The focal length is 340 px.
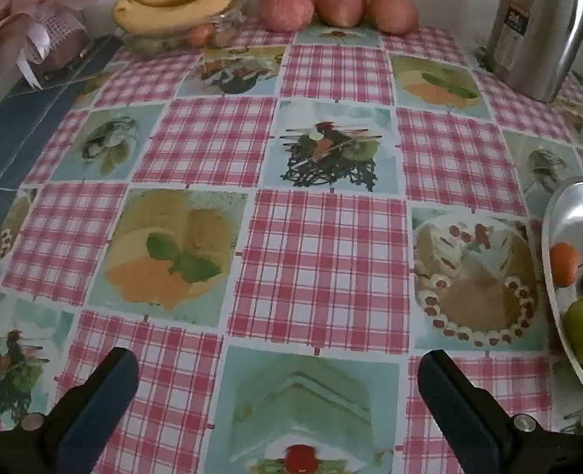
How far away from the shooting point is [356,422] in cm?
18.0

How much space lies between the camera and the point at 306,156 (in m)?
0.29

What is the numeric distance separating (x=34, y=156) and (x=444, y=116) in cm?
48.3

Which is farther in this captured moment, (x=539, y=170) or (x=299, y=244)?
(x=539, y=170)

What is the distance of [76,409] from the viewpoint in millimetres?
64

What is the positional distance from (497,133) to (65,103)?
1.826 feet

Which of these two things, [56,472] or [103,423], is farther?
[103,423]

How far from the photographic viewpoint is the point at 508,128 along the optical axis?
0.31m

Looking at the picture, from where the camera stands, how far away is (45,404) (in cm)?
18.1

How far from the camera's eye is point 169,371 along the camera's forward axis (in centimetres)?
20.0

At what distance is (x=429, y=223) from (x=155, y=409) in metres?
0.24

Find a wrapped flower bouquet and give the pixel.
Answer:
(6, 2)

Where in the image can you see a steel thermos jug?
(543,7)

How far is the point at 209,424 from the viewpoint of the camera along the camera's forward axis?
18.1 centimetres

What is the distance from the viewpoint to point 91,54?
1.489 feet

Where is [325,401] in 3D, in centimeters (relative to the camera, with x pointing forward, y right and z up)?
(18.9, 2.2, -10.1)

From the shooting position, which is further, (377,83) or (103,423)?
(377,83)

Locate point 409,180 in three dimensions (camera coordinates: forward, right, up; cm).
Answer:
(27.3, 10.1, 4.9)

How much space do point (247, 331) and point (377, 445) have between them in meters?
0.11
